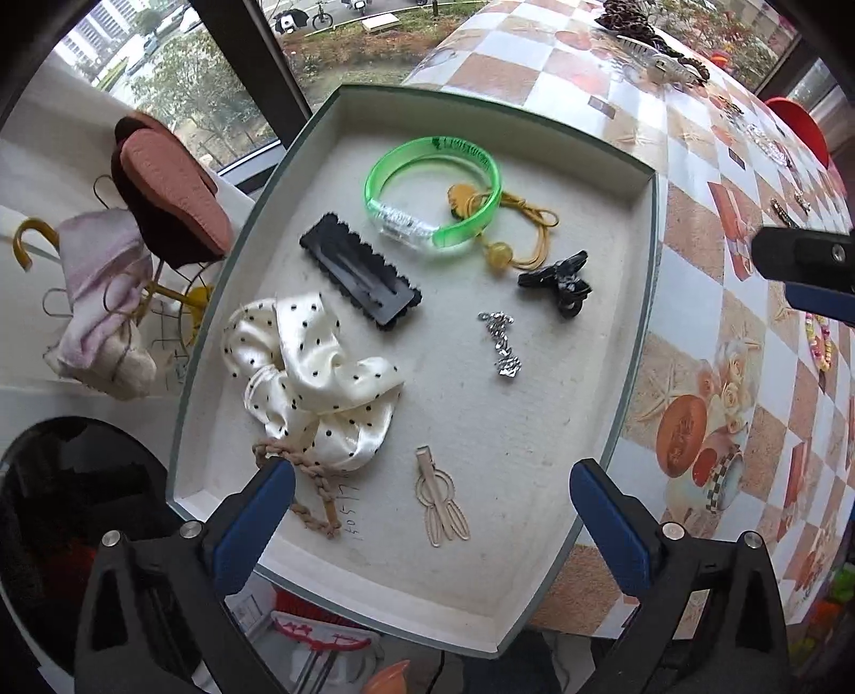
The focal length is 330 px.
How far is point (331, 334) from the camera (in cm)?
14.9
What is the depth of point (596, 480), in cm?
8.6
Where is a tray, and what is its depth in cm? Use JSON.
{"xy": [638, 342], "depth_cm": 13.2}
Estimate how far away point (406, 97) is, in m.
0.156
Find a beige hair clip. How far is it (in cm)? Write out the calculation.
Position in the image: (440, 499)
Endpoints: (418, 500), (455, 490)
Apparent size = √((455 - 418)² + (500 - 490)²) = 38 px
Actual size ≈ 2.0 cm
Distance = focal length × actual size / apparent size = 330 × 2.0 / 38 = 17.4 cm
